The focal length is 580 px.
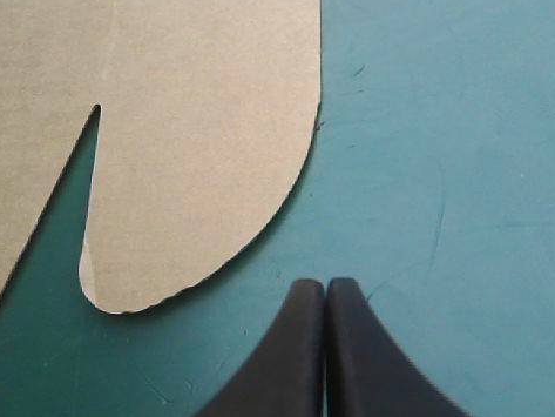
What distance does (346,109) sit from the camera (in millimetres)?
242

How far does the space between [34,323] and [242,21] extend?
6.03 inches

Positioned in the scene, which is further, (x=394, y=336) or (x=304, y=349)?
(x=394, y=336)

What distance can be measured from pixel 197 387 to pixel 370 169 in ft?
0.340

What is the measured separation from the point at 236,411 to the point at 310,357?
0.057ft

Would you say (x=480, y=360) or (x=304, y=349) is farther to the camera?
(x=480, y=360)

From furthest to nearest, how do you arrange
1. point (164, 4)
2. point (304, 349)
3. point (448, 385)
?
point (164, 4) > point (448, 385) > point (304, 349)

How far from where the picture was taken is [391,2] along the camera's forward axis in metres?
0.256

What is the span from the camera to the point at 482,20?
0.807ft

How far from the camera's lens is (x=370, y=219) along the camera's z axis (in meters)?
0.225

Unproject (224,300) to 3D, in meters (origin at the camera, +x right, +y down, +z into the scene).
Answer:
(-0.020, 0.034, 0.224)

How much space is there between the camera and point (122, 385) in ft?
0.719

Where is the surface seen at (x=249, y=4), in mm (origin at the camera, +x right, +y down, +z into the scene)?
(-13, -95, 267)

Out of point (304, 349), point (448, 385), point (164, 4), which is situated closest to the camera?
point (304, 349)

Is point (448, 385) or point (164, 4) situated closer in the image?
point (448, 385)

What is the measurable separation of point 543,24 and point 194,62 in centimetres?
15.4

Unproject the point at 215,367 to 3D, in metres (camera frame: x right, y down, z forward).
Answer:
(-0.022, 0.057, 0.216)

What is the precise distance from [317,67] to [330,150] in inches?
1.59

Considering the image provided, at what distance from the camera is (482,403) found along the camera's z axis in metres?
0.197

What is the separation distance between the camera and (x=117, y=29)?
27.2cm

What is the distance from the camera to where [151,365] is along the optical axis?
0.721 ft

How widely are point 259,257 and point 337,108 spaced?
7.1 centimetres

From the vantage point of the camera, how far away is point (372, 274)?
218 millimetres
